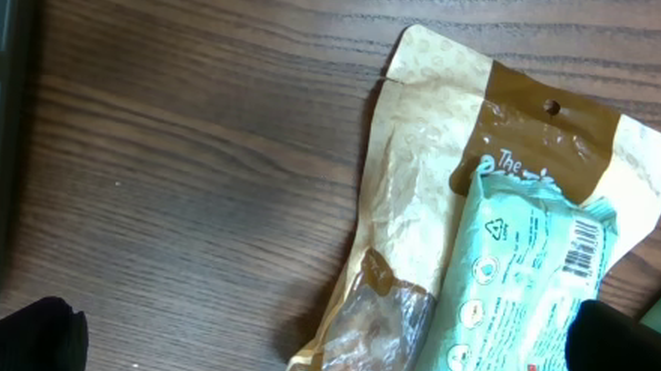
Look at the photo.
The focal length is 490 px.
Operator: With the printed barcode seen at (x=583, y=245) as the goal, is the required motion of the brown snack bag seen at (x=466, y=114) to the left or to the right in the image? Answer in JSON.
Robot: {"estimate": "right"}
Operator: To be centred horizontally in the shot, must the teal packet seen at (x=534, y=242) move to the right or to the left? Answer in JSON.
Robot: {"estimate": "left"}
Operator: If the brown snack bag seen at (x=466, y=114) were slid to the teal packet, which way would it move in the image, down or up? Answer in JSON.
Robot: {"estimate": "down"}
